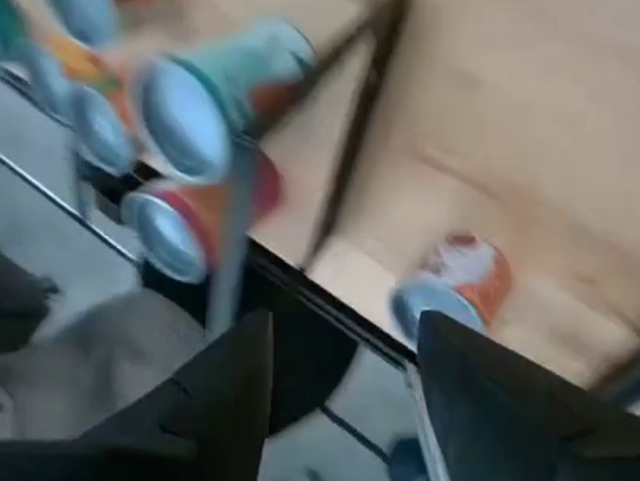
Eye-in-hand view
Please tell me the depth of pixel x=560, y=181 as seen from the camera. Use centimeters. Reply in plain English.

Pixel x=560, y=181 has a depth from the camera of 29.3 cm.

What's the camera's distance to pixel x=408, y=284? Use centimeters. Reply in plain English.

The z-distance from the camera to pixel x=408, y=284 is 34.9 cm.

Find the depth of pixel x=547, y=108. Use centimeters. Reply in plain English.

From the lens, pixel x=547, y=108 is about 27.8 cm away.

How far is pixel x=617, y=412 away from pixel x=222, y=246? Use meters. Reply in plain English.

Taking depth into account, pixel x=617, y=412 and pixel x=222, y=246 are 0.266 m apart.

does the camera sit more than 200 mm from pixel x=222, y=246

Yep

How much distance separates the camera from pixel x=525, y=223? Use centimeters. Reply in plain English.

The range from the camera to pixel x=525, y=223 is 32.0 cm.

